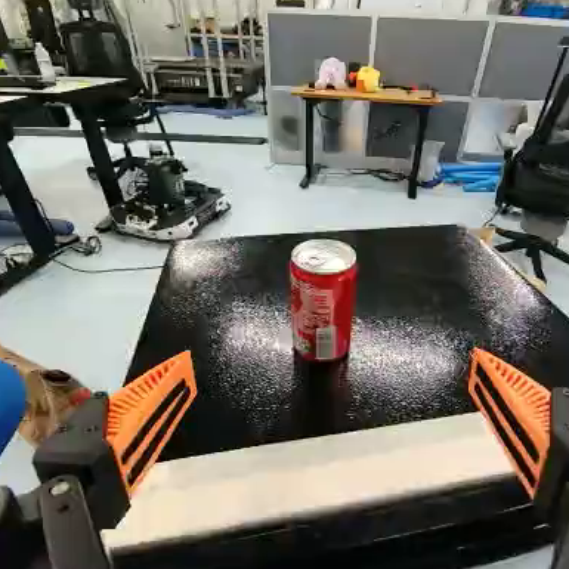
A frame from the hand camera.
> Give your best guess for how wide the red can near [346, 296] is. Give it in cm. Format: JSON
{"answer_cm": 5.6}
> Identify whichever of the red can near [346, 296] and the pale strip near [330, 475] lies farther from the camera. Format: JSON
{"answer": "red can"}
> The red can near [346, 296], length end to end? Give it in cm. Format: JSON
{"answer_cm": 11.3}
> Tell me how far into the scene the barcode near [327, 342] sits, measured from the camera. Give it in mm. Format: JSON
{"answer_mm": 320}
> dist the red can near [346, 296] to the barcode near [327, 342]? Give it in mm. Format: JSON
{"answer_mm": 50}
